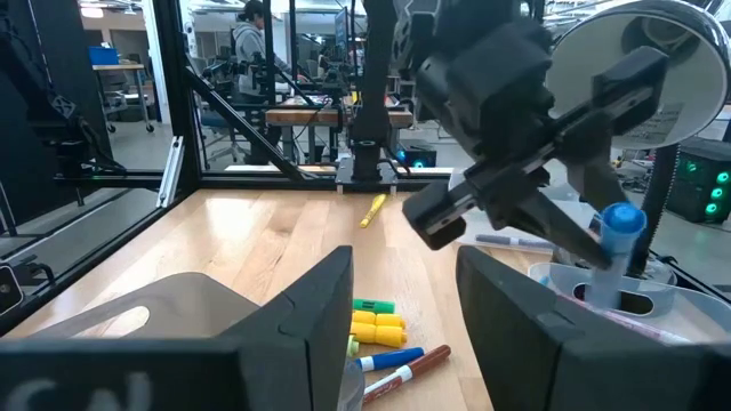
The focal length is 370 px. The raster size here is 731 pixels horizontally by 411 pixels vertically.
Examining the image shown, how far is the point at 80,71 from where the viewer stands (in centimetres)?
258.4

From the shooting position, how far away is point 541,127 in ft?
0.792

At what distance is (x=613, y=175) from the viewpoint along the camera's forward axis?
0.244 metres

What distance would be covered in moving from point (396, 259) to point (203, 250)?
28.8 centimetres

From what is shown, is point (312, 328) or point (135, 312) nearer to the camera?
point (312, 328)

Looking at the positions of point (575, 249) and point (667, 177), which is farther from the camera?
point (667, 177)

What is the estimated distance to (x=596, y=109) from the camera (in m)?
0.238

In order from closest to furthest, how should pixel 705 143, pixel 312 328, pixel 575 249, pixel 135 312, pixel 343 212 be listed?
1. pixel 312 328
2. pixel 575 249
3. pixel 135 312
4. pixel 343 212
5. pixel 705 143

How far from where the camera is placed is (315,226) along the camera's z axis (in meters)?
0.637

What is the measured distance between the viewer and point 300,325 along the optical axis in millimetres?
63

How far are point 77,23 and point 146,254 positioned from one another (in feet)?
9.465

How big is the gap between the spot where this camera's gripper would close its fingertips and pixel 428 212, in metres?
0.151

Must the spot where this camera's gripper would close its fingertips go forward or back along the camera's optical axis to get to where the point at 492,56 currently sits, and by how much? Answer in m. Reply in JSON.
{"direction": "forward", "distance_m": 0.118}

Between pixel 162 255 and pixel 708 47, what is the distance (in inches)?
25.53

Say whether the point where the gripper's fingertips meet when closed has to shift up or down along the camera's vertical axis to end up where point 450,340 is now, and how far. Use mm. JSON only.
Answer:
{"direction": "down", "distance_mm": 113}

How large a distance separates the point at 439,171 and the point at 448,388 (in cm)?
62.2

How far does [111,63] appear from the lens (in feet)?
13.032

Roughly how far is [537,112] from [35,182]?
10.167ft

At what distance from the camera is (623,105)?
0.774 feet

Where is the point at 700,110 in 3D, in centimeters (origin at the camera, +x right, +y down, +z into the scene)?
(27.4, -7.9, 30.1)

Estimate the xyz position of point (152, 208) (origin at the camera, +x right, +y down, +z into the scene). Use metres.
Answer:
(-0.432, 0.003, 0.750)

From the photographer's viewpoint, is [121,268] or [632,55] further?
[121,268]

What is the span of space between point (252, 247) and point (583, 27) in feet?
1.593

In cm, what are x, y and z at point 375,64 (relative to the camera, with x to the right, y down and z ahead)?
(1.8, -25.1, 65.5)

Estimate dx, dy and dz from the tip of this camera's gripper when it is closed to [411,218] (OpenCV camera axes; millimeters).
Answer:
(21, -10, 147)

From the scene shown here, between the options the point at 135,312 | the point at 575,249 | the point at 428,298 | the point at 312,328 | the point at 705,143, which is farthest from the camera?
the point at 705,143

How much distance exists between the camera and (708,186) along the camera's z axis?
2963mm
